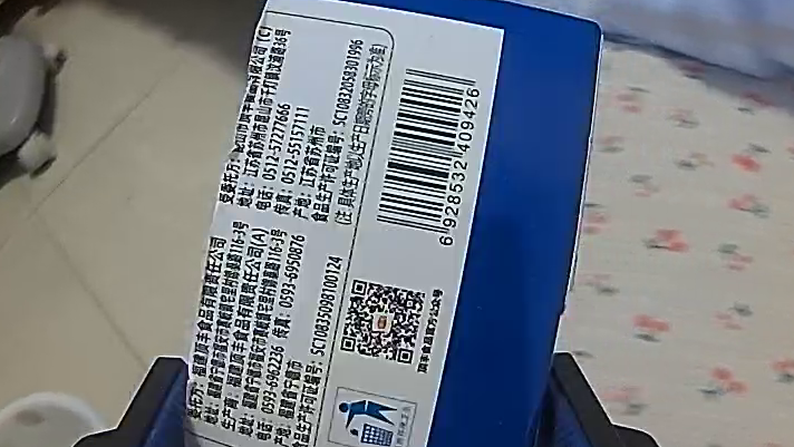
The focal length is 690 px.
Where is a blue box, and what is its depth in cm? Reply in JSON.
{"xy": [402, 182], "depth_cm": 10.6}
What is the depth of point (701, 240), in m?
0.303
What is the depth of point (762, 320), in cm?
27.0
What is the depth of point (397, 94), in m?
0.108
